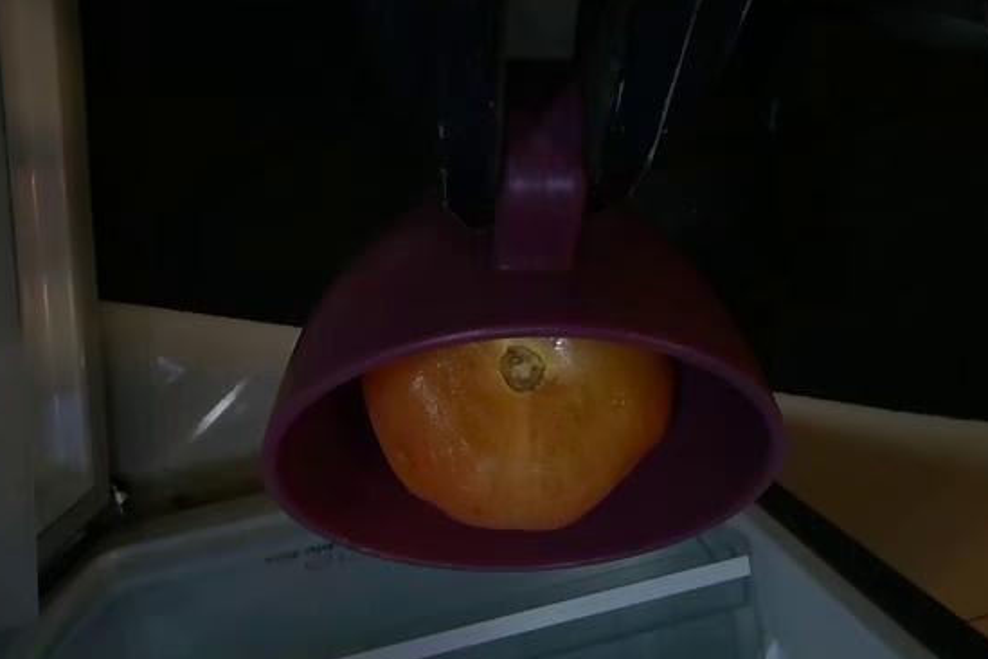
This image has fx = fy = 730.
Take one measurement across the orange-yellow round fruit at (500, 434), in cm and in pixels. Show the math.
Real span ≈ 5.5 cm
Opposite edges: (377, 434), (663, 434)
Apparent span = 663 − 377 = 286 px
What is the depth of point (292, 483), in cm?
14.0
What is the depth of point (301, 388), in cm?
11.1
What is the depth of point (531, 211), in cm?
8.4
